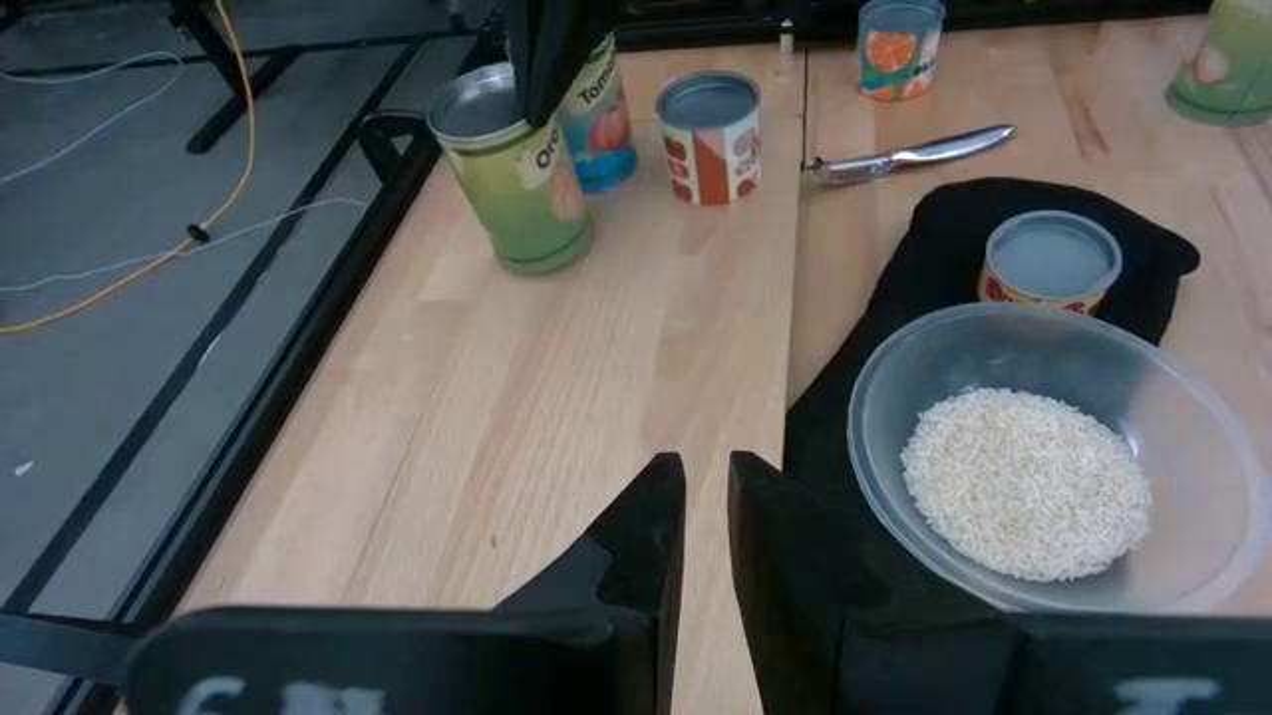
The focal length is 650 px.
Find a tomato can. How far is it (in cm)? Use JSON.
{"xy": [603, 122], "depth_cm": 41.9}
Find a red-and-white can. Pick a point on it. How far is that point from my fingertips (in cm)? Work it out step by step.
Where the fingertips would meet: pixel (701, 476), depth ~ 11.0 cm
Red-and-white can: pixel (710, 136), depth ~ 38.4 cm
Forward = object depth - fingertip depth = 38.4 - 11.0 = 27.4 cm
Right of the fingertips ~ 3.1 cm
Down from the fingertips ~ -15.6 cm
Total distance = sqrt(forward**2 + right**2 + down**2) = sqrt(27.4**2 + 3.1**2 + (-15.6)**2) = 31.7 cm
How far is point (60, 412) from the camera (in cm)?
179.9
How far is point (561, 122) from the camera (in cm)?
40.9
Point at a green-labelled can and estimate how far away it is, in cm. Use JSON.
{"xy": [513, 177], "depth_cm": 34.8}
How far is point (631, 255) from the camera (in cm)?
41.1
